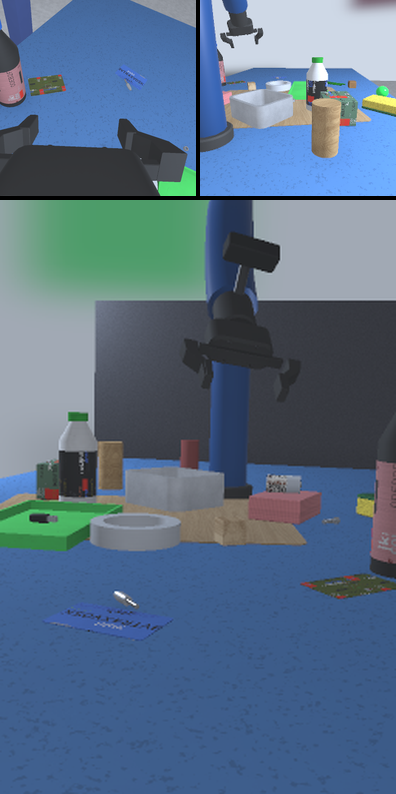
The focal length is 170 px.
Measured in 3D, the distance from the plug located at (128, 85) to the card located at (46, 84) is 0.220 m.
In camera coordinates, the card located at (46, 84) has a depth of 0.403 m.
For point (81, 99) versus point (183, 62), closer to the camera is point (81, 99).
